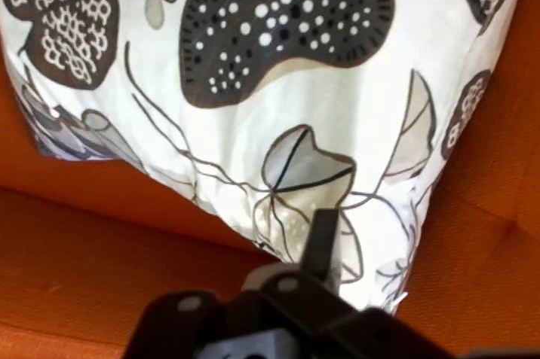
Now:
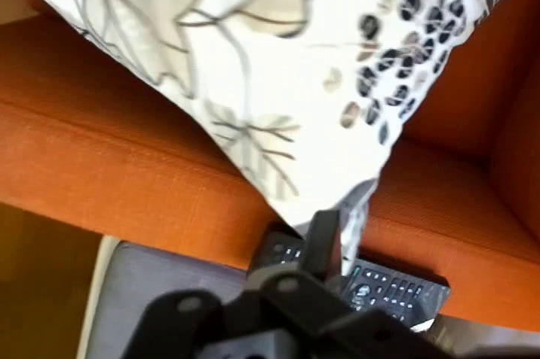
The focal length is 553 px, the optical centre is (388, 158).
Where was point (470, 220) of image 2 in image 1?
hidden
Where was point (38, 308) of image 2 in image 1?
out of view
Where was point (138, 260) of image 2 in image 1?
out of view
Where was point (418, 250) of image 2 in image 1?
out of view
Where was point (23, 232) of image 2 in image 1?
out of view
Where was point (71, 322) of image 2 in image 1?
out of view
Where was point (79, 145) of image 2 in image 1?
out of view
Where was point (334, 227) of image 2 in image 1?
on the gripper
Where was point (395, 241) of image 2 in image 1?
out of view
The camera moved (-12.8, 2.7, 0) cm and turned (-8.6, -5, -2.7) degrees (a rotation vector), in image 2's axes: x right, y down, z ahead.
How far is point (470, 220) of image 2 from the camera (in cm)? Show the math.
Match in image 1: hidden, so can't triangulate
Estimated depth ~ 50.6 cm
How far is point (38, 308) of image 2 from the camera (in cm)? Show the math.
Match in image 1: out of view, so can't triangulate
Estimated depth ~ 119.4 cm
